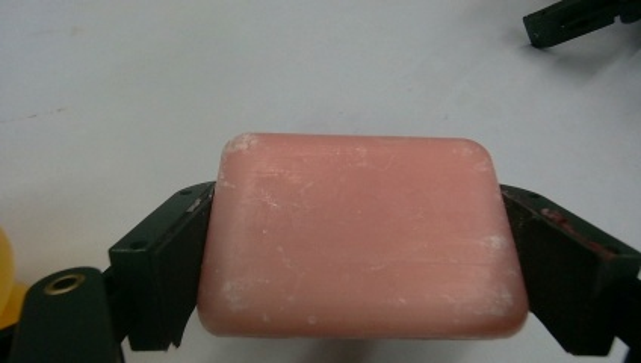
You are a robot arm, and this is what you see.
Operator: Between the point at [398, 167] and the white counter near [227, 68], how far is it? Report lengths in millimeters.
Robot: 152 mm.
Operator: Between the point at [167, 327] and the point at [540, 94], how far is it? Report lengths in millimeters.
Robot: 216 mm.
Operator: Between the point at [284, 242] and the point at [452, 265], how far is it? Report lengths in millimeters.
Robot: 38 mm.
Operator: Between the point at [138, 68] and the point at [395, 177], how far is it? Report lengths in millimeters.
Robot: 186 mm.
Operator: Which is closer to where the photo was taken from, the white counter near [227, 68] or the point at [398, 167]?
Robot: The point at [398, 167].
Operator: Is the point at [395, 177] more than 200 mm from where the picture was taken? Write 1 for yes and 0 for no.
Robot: 0
